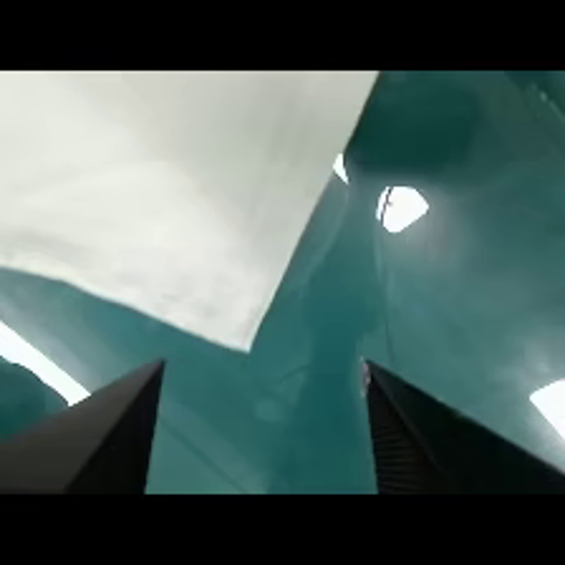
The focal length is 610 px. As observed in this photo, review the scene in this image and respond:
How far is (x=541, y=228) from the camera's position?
0.192 m

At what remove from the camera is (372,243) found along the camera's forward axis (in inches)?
8.05

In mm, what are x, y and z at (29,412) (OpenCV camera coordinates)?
(-105, 54, 271)

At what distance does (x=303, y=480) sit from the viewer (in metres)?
0.261

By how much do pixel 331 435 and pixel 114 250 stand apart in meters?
0.113

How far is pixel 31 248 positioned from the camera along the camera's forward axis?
230 millimetres

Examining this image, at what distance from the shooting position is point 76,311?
0.240 metres

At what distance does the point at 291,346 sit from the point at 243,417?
0.042 meters

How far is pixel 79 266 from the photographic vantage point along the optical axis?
230 mm

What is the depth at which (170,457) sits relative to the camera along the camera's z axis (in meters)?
0.271

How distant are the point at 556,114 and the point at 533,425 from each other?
11.5cm

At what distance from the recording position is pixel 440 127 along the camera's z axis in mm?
185

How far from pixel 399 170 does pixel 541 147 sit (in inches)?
1.65

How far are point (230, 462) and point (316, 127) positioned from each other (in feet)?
0.495

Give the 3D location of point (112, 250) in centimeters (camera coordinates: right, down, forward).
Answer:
(-5.6, -1.5, 22.4)

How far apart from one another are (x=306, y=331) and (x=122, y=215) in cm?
7.9

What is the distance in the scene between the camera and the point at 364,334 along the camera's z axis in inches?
8.78

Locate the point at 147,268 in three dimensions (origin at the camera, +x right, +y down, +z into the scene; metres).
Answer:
(-0.043, -0.009, 0.225)
